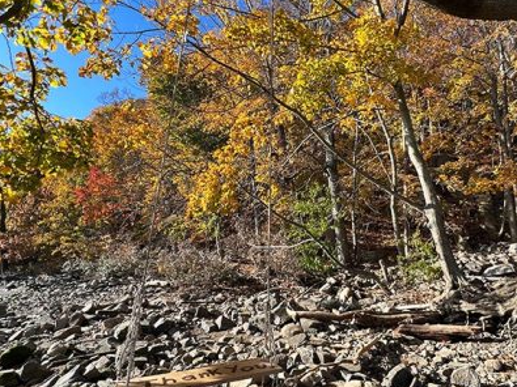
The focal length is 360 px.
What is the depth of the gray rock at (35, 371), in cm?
366.7
